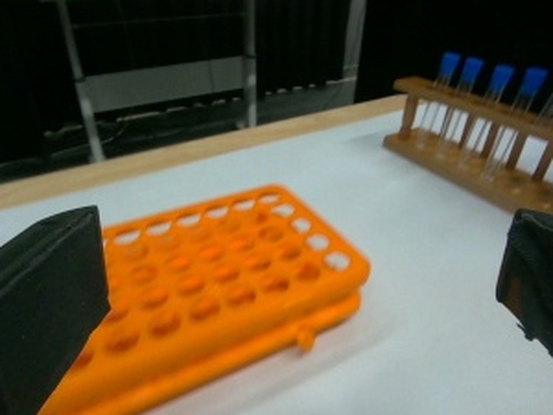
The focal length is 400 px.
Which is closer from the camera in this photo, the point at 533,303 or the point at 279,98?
the point at 533,303

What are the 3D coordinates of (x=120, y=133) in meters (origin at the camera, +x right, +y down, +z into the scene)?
(-0.789, -0.373, 1.998)

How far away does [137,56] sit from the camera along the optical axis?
1.863 metres

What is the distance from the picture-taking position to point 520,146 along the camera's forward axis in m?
0.429

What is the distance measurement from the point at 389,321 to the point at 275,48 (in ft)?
7.755

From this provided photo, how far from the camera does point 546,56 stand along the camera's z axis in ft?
3.189

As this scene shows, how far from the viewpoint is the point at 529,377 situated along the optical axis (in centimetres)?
24.8

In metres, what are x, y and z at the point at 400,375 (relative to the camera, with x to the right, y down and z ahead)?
(0.076, 0.102, 0.246)

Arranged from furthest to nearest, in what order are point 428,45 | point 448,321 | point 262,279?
1. point 428,45
2. point 448,321
3. point 262,279

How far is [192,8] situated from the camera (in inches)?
75.17

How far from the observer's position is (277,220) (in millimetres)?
296

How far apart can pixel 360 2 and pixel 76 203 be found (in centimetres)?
265.0

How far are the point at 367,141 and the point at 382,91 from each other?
109.0cm

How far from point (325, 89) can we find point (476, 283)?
2569 millimetres

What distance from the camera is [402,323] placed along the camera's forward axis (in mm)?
279

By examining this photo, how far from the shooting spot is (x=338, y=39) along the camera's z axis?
2630 millimetres

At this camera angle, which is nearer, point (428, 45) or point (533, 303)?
point (533, 303)

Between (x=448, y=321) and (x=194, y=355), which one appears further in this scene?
(x=448, y=321)

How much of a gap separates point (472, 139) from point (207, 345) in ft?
1.542

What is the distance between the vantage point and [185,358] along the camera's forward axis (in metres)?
0.209

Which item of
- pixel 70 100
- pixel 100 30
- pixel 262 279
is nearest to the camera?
pixel 262 279

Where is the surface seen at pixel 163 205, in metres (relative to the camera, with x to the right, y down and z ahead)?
(-0.113, -0.002, 0.395)
